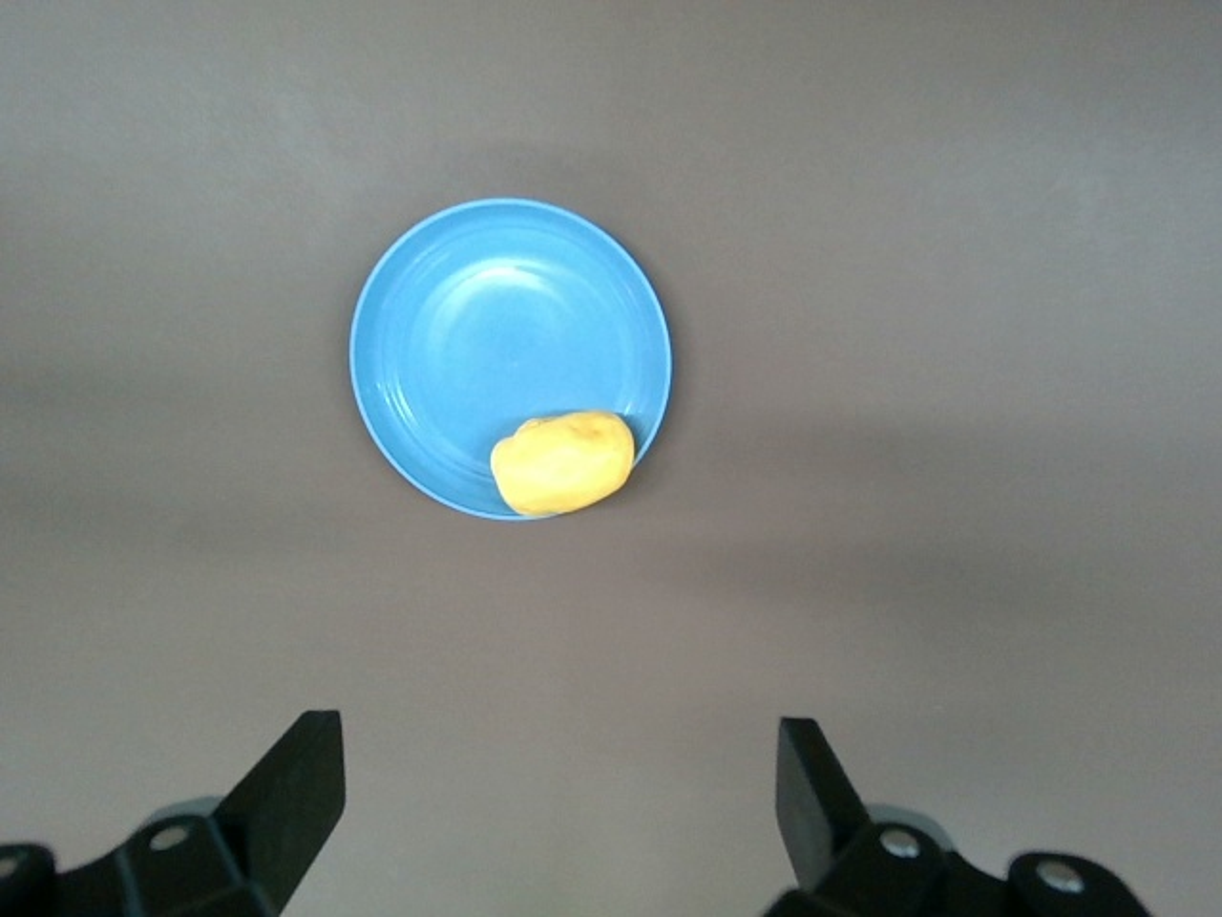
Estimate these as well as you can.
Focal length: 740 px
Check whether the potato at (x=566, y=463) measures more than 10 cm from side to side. No.
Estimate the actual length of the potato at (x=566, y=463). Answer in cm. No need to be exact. 9 cm.
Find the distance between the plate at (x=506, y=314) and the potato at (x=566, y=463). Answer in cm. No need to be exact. 11 cm.
